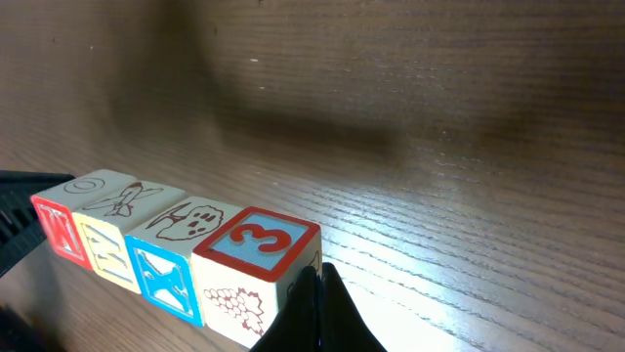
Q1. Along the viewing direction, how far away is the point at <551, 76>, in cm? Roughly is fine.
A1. ~13 cm

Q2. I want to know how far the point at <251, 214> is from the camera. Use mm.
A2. ~114 mm

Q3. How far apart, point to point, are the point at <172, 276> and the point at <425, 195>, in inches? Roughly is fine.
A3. ~5 in

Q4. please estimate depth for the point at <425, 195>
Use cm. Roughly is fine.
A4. ~15 cm

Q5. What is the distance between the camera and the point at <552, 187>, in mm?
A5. ~130 mm

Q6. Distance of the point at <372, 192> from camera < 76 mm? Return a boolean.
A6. False

